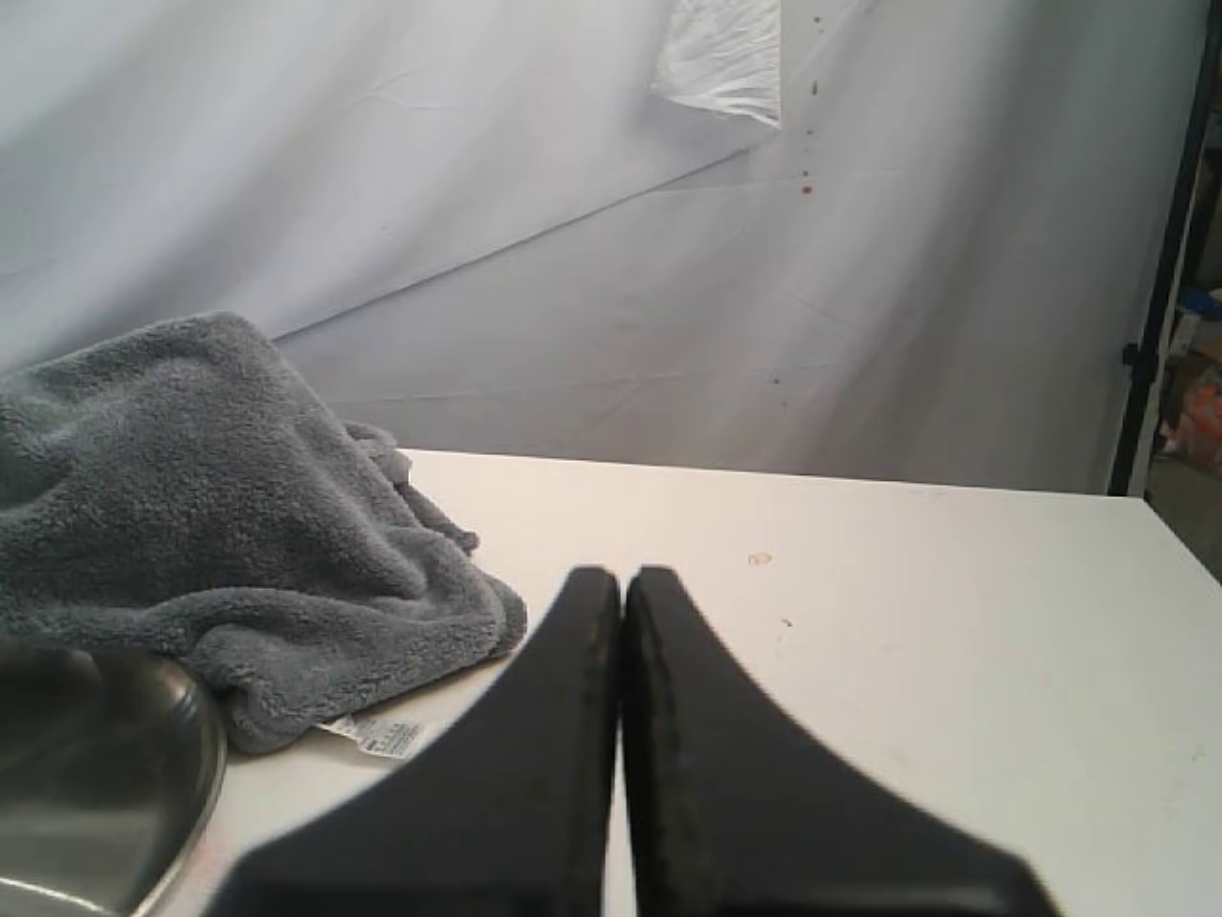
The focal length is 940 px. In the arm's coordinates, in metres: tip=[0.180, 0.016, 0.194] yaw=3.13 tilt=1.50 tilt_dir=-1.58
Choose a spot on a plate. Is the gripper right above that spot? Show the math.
Plate: pixel (86, 786)
Where the gripper would land: below the picture
Error right in the picture ≈ -0.207 m
Error up in the picture ≈ 0.198 m
Picture right, in the arm's axes = (cos(yaw), sin(yaw)) = (cos(3.13), sin(3.13)) = (-1.000, 0.012)
Picture up, in the arm's axes = (-sin(yaw), cos(yaw)) = (-0.012, -1.000)
Move = error right × picture right + error up × picture up = -0.207 × (-1.000, 0.012) + 0.198 × (-0.012, -1.000) = (0.205, -0.200) m
Target = tip + move = (0.180, 0.016) + (0.205, -0.200) = (0.385, -0.184) m
Distance to move = √(0.205² + (-0.200)²) = 0.286 m
Lined up (within 0.02 m)? 0.286 ≥ 0.02, so no
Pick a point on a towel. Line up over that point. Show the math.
Towel: pixel (210, 499)
Where the gripper would land: below the picture
Error right in the picture ≈ -0.190 m
Error up in the picture ≈ 0.313 m
Picture right, in the arm's axes = (cos(yaw), sin(yaw)) = (cos(3.13), sin(3.13)) = (-1.000, 0.012)
Picture up, in the arm's axes = (-sin(yaw), cos(yaw)) = (-0.012, -1.000)
Move = error right × picture right + error up × picture up = -0.190 × (-1.000, 0.012) + 0.313 × (-0.012, -1.000) = (0.186, -0.315) m
Target = tip + move = (0.180, 0.016) + (0.186, -0.315) = (0.366, -0.299) m
Distance to move = √(0.186² + (-0.315)²) = 0.366 m
Lined up already (within 0.02 m)? 0.366 ≥ 0.02, so no
